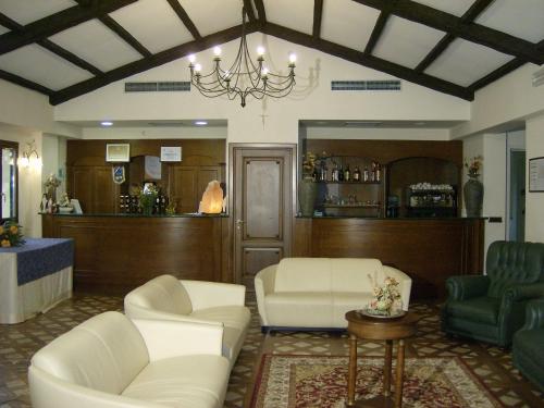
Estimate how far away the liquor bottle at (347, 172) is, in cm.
960.2
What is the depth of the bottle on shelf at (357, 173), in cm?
960.2
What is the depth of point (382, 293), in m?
4.059
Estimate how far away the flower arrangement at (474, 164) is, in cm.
832.8
